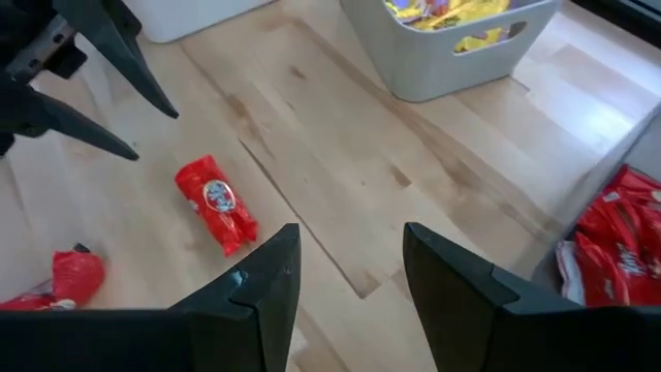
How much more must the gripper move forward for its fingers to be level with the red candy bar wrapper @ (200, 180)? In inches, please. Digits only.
5.9
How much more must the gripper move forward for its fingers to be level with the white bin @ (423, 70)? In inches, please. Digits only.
7.0
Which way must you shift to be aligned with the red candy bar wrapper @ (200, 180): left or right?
left
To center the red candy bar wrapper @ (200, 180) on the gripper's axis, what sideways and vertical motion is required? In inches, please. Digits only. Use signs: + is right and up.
-4.3, -1.3
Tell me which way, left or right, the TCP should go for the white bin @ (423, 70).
right
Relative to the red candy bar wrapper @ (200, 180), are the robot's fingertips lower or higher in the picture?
lower
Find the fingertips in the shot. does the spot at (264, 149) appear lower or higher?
higher
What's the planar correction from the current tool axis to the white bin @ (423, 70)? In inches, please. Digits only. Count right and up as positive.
2.5, 1.9
